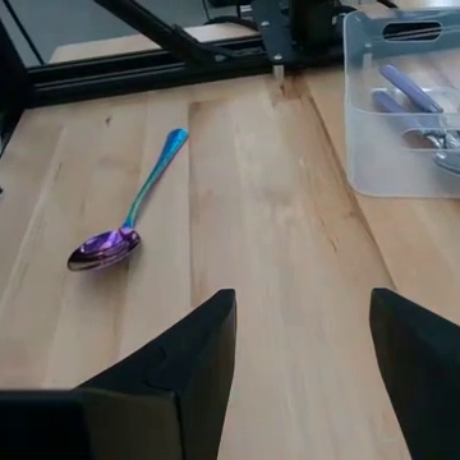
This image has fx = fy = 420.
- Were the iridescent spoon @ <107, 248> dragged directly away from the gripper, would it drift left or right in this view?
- Left.
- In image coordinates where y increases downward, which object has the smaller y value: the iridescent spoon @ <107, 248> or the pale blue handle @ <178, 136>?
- The pale blue handle.
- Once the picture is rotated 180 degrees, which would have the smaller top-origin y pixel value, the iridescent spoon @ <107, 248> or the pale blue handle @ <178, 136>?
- The iridescent spoon.
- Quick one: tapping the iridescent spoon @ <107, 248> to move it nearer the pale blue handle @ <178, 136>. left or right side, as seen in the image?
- Left.
